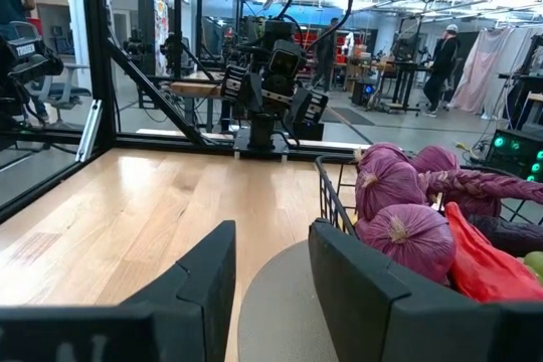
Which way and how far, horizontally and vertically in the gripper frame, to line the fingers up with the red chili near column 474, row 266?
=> The gripper should go 11.7 centimetres right and 5.3 centimetres down.
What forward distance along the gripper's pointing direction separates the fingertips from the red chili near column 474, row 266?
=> The red chili near column 474, row 266: 5.9 centimetres.
